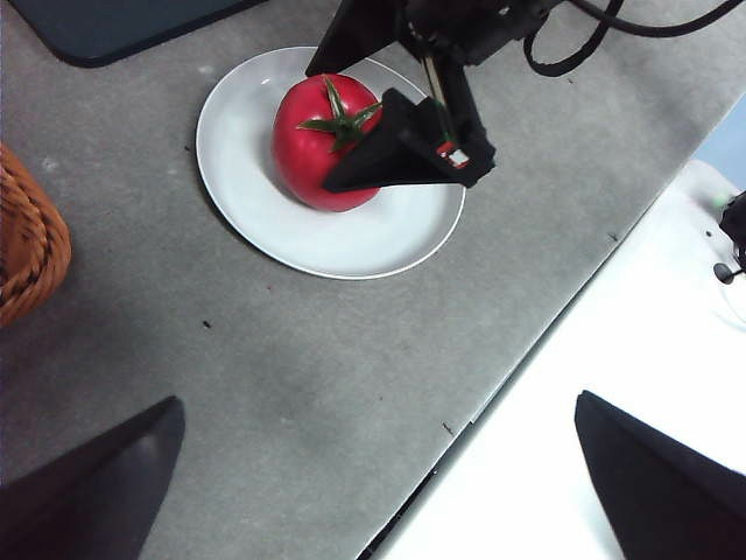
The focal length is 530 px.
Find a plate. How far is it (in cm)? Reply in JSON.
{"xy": [381, 238], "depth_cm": 36.7}
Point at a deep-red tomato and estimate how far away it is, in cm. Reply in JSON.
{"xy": [307, 152], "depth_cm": 32.0}
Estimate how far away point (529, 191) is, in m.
0.429
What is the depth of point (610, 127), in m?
0.490
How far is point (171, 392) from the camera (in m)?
0.292
